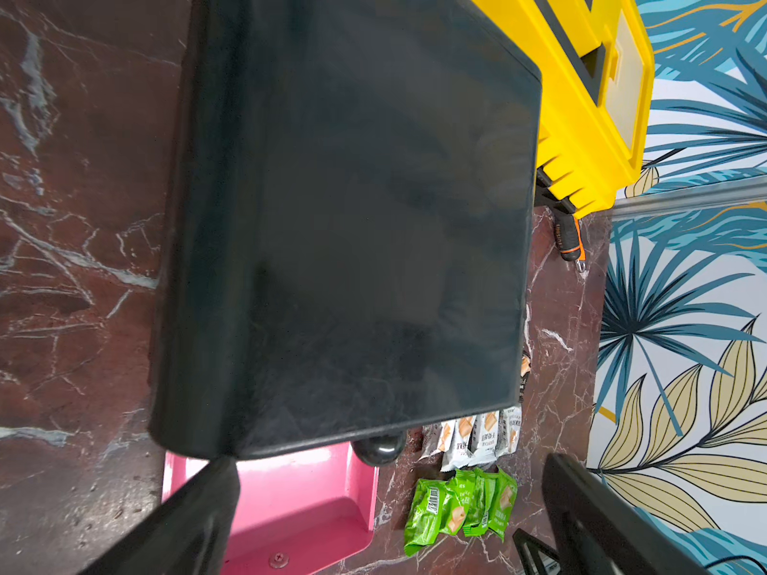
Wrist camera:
- you're the gripper. is the white cookie packet at <504, 440> less than 20 centimetres from your fingertips?
A: Yes
B: No
- B: No
